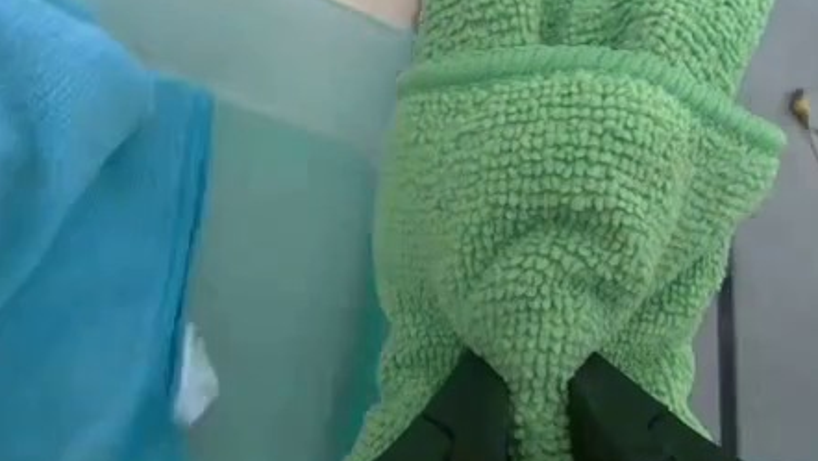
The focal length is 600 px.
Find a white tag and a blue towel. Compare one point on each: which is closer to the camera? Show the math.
White tag: at (198, 393), depth ~ 19.6 cm
Blue towel: at (37, 145), depth ~ 15.5 cm
Comparison: 15.5 < 19.6
Closer to the camera: blue towel
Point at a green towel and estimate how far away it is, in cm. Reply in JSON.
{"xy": [580, 165], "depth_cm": 9.2}
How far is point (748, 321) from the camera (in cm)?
172.2
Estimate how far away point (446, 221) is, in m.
0.099
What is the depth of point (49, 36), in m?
0.161
